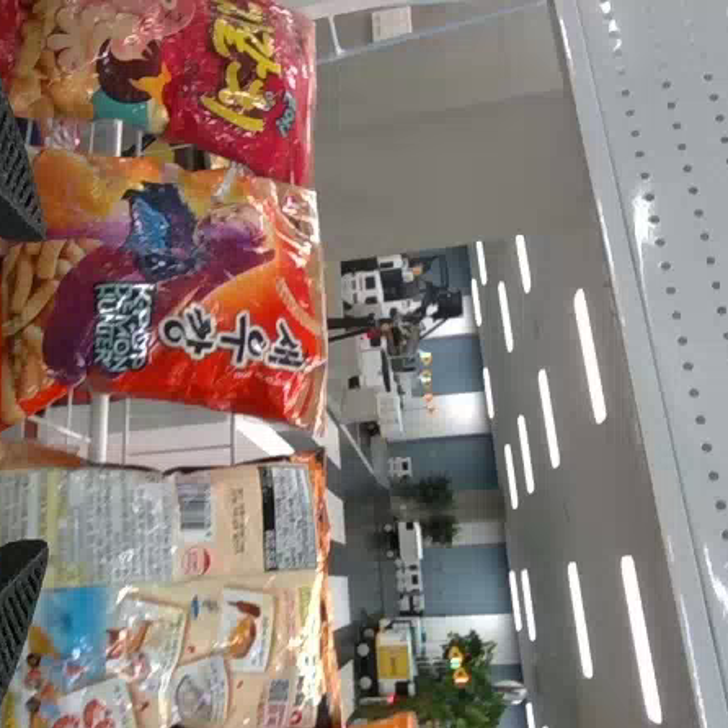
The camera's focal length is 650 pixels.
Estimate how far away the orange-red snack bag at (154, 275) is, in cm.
37.6
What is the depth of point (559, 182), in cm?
208.9
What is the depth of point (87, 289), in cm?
33.0
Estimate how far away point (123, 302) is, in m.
0.334
